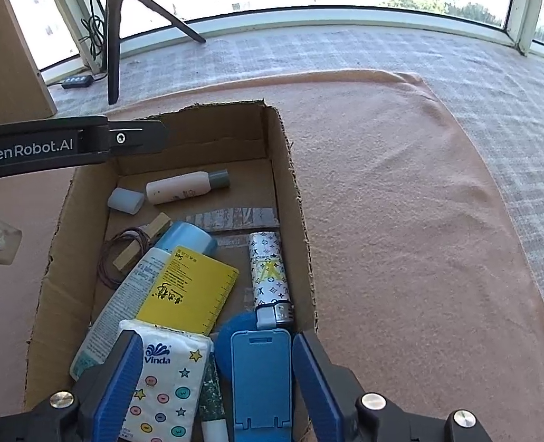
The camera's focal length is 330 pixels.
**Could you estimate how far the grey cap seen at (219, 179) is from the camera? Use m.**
0.267 m.

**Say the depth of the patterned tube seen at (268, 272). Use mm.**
216 mm.

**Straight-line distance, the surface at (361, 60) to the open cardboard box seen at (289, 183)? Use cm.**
31.3 cm.

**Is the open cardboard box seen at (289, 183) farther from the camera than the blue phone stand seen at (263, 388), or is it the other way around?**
The open cardboard box.

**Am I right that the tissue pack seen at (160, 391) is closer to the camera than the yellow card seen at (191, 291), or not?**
Yes.

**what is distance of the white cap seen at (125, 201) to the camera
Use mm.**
266 mm.

